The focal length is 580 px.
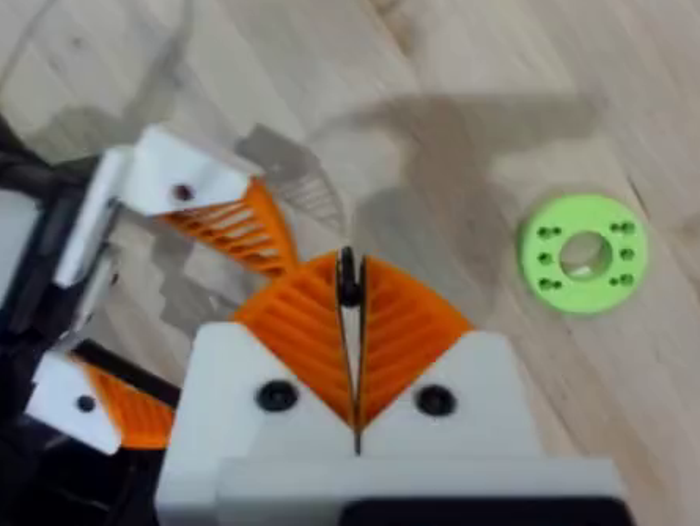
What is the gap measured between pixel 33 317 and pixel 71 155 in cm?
21.1

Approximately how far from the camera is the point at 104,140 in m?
0.446

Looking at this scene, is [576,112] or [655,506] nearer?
[576,112]

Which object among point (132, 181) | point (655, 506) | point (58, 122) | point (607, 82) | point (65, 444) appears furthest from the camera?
point (65, 444)

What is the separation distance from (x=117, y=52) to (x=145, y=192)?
22.4cm

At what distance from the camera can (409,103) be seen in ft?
1.386

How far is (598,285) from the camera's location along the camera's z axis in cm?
42.3

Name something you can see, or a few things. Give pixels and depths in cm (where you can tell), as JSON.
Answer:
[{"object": "screw", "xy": [346, 279]}, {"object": "lime-green holder", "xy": [582, 252], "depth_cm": 43.7}]

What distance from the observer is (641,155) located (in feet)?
1.375

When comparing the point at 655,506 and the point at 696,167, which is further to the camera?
the point at 655,506

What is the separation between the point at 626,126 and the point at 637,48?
2.13 inches

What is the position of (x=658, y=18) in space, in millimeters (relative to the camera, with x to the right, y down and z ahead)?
(214, -170, 397)

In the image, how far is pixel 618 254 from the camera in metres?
0.417

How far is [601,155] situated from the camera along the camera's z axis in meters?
0.421

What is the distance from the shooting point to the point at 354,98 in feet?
1.393

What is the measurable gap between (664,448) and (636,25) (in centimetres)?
32.7

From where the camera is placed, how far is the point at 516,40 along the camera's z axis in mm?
407

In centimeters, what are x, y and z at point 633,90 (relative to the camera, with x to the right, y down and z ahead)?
(20.2, -12.3, 40.9)
